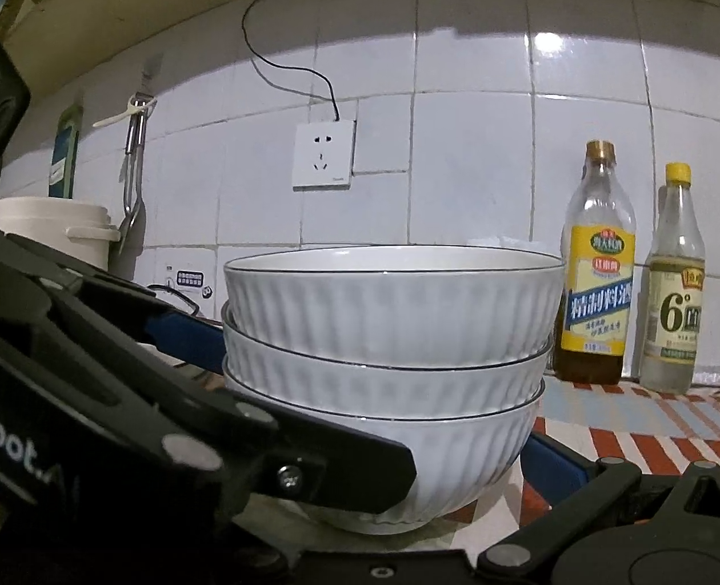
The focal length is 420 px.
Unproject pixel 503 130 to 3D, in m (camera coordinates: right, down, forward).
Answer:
(0.171, -0.201, 0.473)

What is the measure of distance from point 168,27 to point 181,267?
1.684 feet

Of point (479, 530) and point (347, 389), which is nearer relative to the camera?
point (347, 389)

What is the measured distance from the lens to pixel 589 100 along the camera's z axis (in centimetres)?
42.9

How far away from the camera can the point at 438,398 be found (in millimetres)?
96

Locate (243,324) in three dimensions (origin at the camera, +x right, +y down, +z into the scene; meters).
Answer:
(-0.031, 0.008, 0.111)

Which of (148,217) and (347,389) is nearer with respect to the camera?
(347,389)

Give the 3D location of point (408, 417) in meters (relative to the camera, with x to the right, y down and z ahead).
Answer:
(0.011, 0.029, 0.097)

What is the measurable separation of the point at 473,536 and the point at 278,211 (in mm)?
523

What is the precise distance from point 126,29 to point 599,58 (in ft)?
2.784

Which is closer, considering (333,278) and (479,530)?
(333,278)

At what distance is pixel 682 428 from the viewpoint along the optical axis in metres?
0.251

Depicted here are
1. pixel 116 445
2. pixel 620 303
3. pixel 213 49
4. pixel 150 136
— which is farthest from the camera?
pixel 150 136

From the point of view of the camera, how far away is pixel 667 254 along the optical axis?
361 millimetres

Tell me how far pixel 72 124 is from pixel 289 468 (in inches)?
42.73

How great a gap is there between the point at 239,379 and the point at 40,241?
2.056 feet

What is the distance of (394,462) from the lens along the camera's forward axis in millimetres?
87

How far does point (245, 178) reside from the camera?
616 mm

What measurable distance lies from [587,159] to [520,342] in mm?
409

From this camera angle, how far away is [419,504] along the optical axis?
10.2 centimetres

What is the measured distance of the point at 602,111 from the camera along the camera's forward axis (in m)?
0.423

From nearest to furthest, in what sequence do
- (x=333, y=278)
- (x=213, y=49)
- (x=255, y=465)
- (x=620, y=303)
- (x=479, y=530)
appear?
(x=255, y=465), (x=333, y=278), (x=479, y=530), (x=620, y=303), (x=213, y=49)

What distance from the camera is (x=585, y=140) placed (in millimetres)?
435
